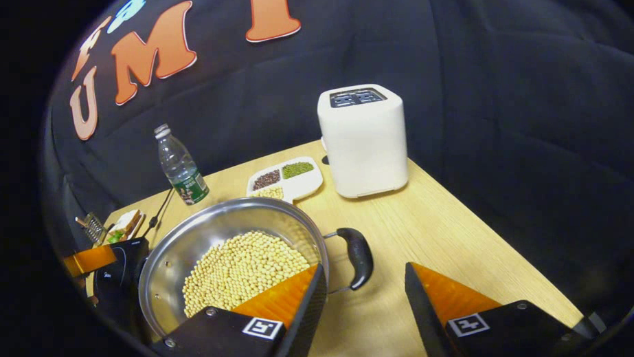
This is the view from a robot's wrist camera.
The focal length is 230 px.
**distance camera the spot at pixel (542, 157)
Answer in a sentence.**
Looking through the camera, the spot at pixel (542, 157) is about 13.0 inches away.

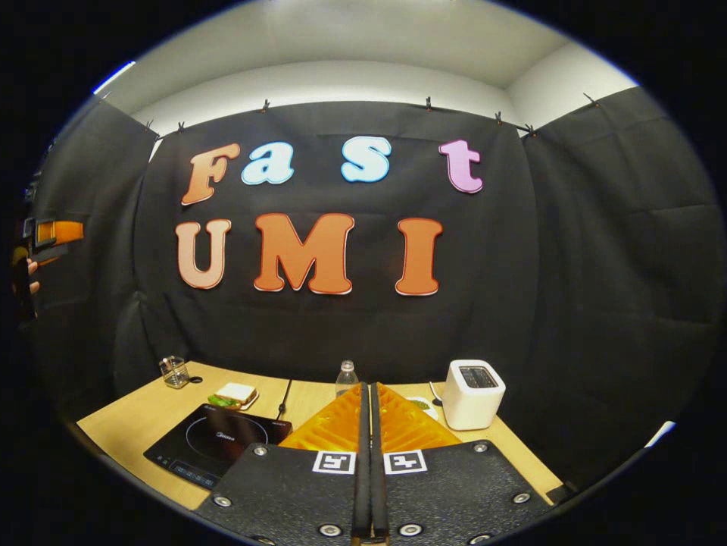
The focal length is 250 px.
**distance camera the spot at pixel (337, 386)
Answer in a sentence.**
Looking through the camera, the spot at pixel (337, 386) is about 20.1 inches away.

